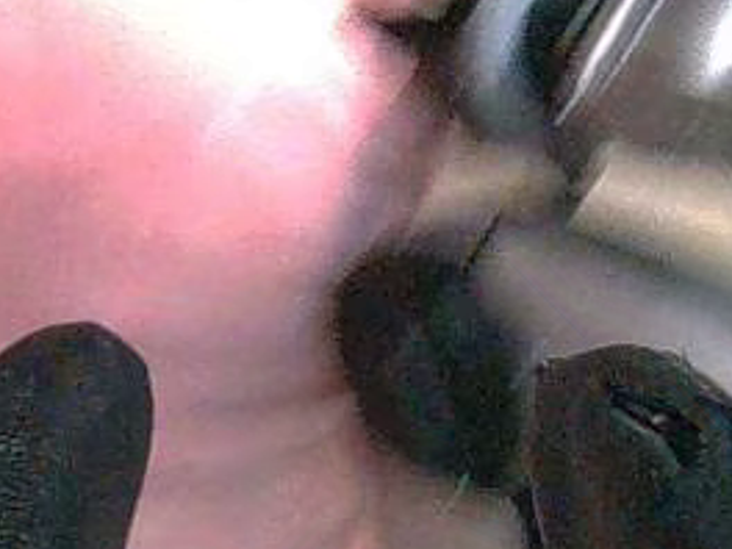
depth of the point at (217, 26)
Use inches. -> About 13.8 inches.
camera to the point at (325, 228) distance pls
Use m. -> About 0.385 meters.
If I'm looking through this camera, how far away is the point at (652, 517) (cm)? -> About 7.8 centimeters.
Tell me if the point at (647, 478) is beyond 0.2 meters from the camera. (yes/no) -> No.
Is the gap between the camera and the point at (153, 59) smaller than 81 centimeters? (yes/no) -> Yes.
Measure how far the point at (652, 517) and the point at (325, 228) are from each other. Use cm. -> About 31.0 centimeters.
